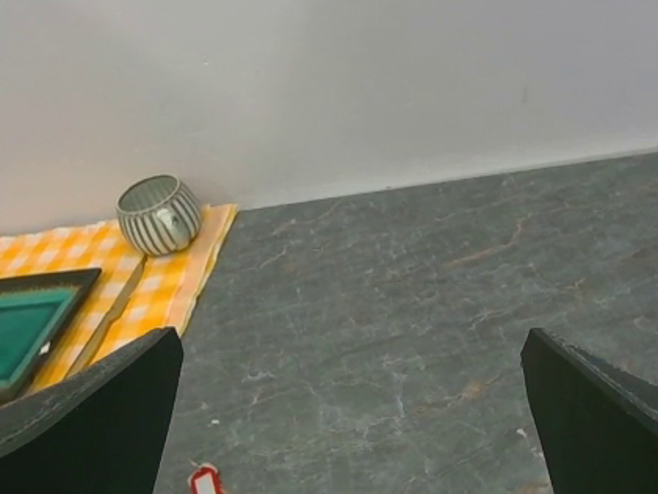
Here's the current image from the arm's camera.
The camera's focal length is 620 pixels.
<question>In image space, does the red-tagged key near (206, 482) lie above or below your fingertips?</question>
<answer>The red-tagged key near (206, 482) appears below the fingertips in the image.</answer>
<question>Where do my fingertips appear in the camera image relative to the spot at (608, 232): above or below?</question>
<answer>In the camera image, the fingertips are below the spot at (608, 232).</answer>
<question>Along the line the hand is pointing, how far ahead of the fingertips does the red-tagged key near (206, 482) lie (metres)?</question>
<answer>Approx. 0.102 metres.</answer>
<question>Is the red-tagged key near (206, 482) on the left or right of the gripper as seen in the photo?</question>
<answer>Left, I think.</answer>
